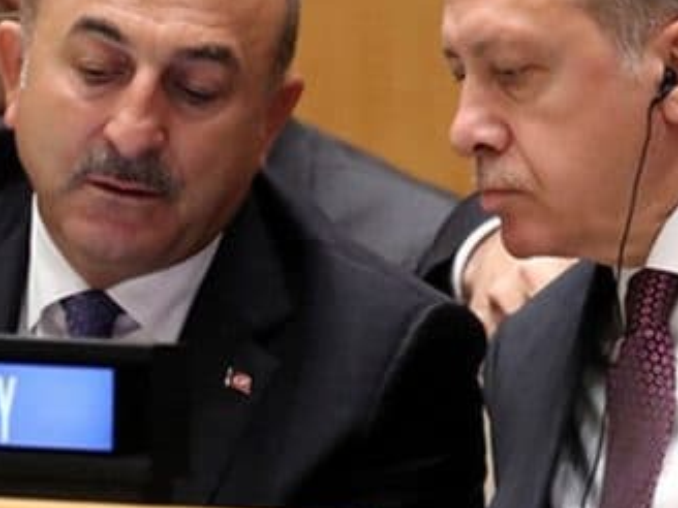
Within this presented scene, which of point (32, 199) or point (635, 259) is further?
point (32, 199)

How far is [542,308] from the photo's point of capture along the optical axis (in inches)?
222

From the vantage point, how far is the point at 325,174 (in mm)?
8285

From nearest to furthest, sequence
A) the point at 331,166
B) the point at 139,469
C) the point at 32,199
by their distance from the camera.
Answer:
1. the point at 139,469
2. the point at 32,199
3. the point at 331,166

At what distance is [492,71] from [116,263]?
80 cm

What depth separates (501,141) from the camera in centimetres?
525

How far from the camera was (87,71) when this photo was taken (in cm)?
585

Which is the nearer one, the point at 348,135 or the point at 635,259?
the point at 635,259

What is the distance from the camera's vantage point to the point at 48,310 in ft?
20.0

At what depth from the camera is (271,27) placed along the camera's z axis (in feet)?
19.7

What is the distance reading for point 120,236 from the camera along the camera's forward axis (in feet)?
19.3

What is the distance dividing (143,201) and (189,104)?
11cm

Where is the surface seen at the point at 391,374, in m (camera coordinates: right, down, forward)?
(0.05, 0.12, 5.88)

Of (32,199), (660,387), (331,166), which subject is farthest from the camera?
(331,166)

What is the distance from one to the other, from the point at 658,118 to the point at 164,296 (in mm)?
914

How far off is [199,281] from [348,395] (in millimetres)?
272

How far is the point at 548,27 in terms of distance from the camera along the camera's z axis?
522cm

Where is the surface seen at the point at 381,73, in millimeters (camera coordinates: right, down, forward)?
(69, -296, 9636)

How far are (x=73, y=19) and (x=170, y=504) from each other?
256 cm

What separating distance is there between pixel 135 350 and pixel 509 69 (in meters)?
1.96

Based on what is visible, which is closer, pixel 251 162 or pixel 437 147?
pixel 251 162

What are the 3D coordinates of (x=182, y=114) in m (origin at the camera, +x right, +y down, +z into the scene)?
(-0.16, -0.14, 5.87)

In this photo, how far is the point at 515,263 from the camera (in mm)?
7227
